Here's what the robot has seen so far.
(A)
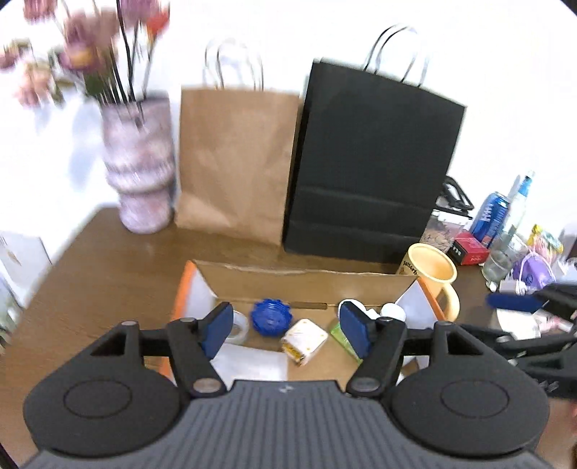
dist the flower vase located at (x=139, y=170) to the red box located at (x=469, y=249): 69.0 cm
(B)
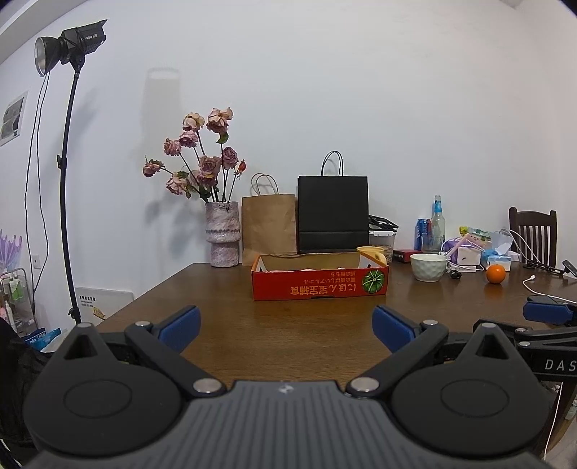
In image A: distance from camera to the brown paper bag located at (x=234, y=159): 43.2 cm
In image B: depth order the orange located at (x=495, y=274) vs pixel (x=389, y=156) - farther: Pixel (x=389, y=156)
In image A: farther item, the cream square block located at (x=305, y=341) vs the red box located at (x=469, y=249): The red box
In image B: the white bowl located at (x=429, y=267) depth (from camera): 68.5 cm
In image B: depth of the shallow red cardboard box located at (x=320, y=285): 61.6 cm
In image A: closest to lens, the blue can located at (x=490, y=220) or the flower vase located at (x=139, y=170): The flower vase
